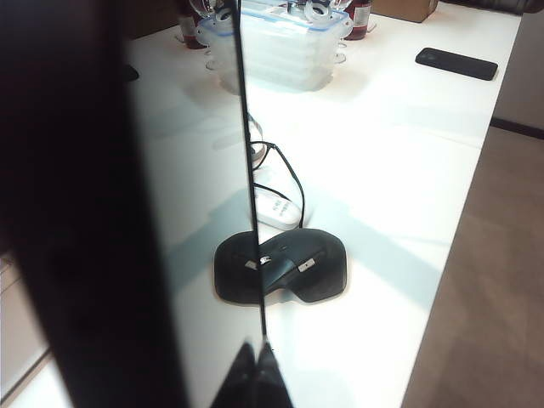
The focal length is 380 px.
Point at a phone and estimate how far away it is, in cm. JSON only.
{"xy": [437, 59], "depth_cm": 86.4}
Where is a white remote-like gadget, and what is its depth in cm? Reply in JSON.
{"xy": [276, 212], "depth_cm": 45.0}
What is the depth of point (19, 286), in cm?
37.8
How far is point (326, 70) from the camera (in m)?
0.753
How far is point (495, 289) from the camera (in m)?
1.298
